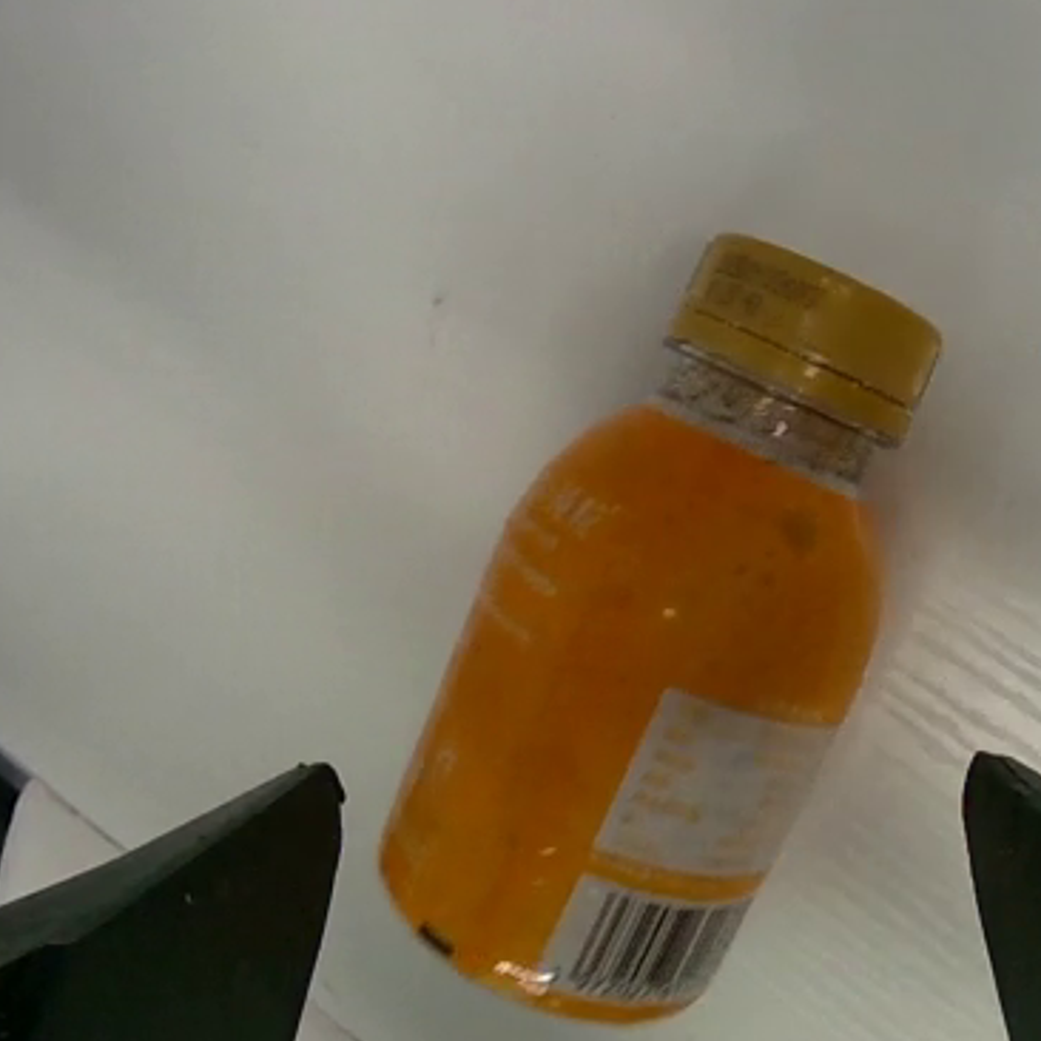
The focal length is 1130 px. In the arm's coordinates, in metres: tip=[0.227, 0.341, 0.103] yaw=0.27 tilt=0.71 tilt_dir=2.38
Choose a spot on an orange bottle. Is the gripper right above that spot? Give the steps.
Orange bottle: pixel (658, 666)
Spot straight below the gripper: (679, 761)
Gap right in the image ≈ -0.003 m
Gap up in the image ≈ 0.013 m
Image right, in the arm's axes = (cos(yaw), sin(yaw)) = (cos(0.27), sin(0.27)) = (0.964, 0.267)
Image up, in the arm's axes = (-sin(yaw), cos(yaw)) = (-0.267, 0.964)
Move = gap right * image right + gap up * image up = -0.003 * (0.964, 0.267) + 0.013 * (-0.267, 0.964) = (-0.006, 0.012) m
Target = tip + move = (0.227, 0.341) + (-0.006, 0.012) = (0.221, 0.353) m
Distance to move = sqrt((-0.006)^2 + 0.012^2) = 0.013 m
Lined up (within 0.02 m)? 0.013 < 0.02, so yes
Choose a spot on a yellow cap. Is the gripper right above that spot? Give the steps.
Yellow cap: pixel (777, 317)
Spot straight below the gripper: (679, 761)
Gap right in the image ≈ 0.006 m
Gap up in the image ≈ 0.060 m
Image right, in the arm's axes = (cos(yaw), sin(yaw)) = (cos(0.27), sin(0.27)) = (0.964, 0.267)
Image up, in the arm's axes = (-sin(yaw), cos(yaw)) = (-0.267, 0.964)
Move = gap right * image right + gap up * image up = 0.006 * (0.964, 0.267) + 0.060 * (-0.267, 0.964) = (-0.010, 0.059) m
Target = tip + move = (0.227, 0.341) + (-0.010, 0.059) = (0.217, 0.400) m
Distance to move = sqrt((-0.010)^2 + 0.059^2) = 0.060 m
Lined up (within 0.02 m)? 0.060 >= 0.02, so no
